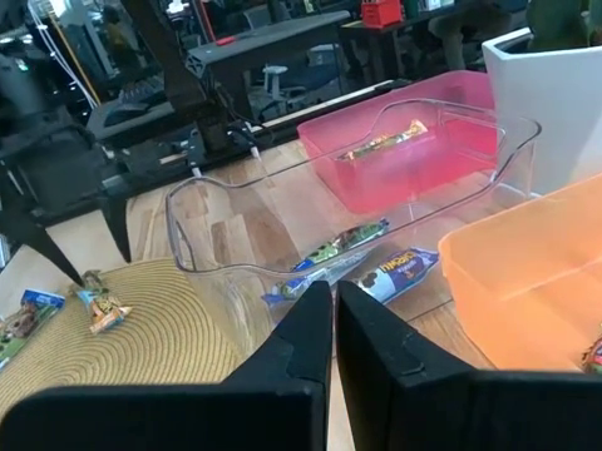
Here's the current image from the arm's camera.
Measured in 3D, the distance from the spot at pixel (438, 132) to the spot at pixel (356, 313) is 40.5 centimetres.
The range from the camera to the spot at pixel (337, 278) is 34.0 centimetres.
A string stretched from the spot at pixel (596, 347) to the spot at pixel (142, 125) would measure 103.5 centimetres.
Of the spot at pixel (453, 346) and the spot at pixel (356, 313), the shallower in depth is the spot at pixel (356, 313).
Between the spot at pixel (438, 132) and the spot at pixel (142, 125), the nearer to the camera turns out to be the spot at pixel (438, 132).
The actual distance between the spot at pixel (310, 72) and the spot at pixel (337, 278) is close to 332.7 centimetres.
